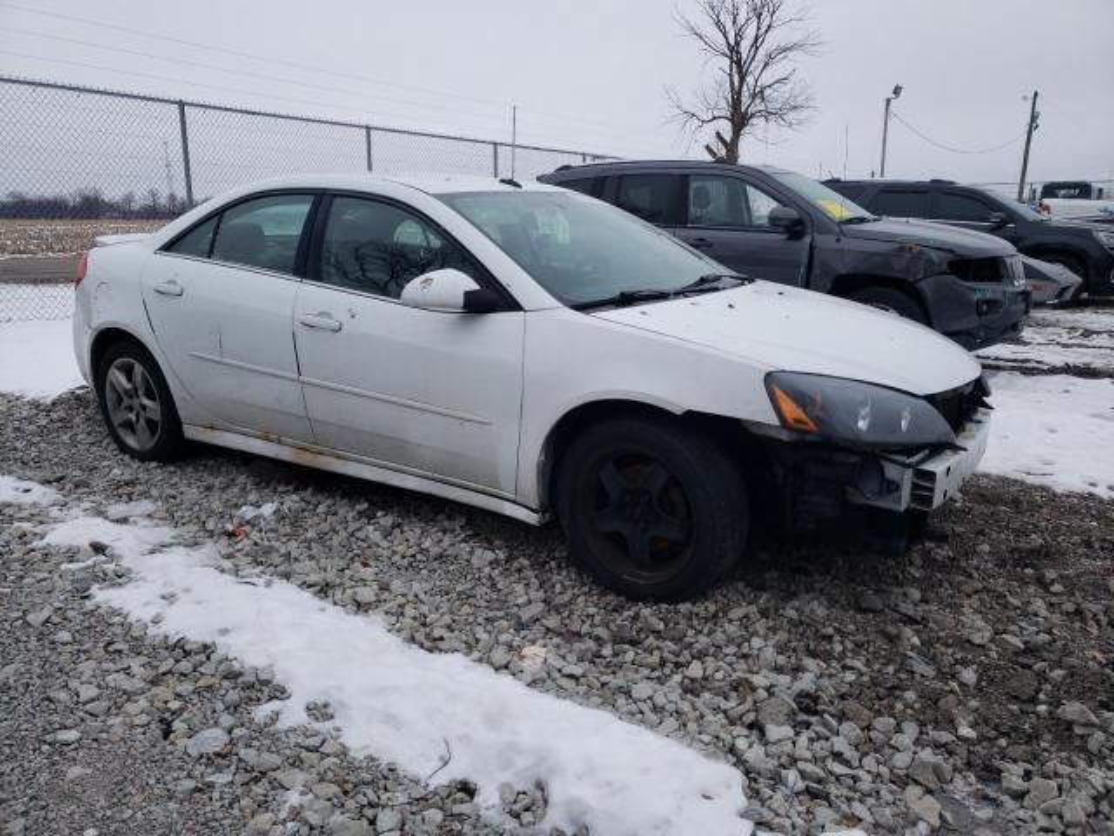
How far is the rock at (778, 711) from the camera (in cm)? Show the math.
Opposite edges: (757, 710), (795, 710)
Physical span ≈ 11.5 cm
Span in pixels = 795 − 757 = 38 px
Focal length ≈ 870 px
Distance = focal length × physical span ÷ span in pixels = 870 × 11.5 ÷ 38 = 263.3 cm
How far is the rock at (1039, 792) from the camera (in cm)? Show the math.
Opposite edges: (1026, 794), (1059, 794)
Physical span ≈ 8.8 cm
Span in pixels = 1059 − 1026 = 33 px
Distance = focal length × physical span ÷ span in pixels = 870 × 8.8 ÷ 33 = 232.0 cm
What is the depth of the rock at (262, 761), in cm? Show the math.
Opposite edges: (238, 753), (281, 762)
Physical span ≈ 12.3 cm
Span in pixels = √((281 − 238)² + (762 − 753)²) = 44 px
Distance = focal length × physical span ÷ span in pixels = 870 × 12.3 ÷ 44 = 243.2 cm
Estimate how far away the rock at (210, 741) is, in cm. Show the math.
Opposite edges: (185, 748), (229, 736)
Physical span ≈ 12.9 cm
Span in pixels = √((229 − 185)² + (748 − 736)²) = 46 px
Distance = focal length × physical span ÷ span in pixels = 870 × 12.9 ÷ 46 = 244.0 cm
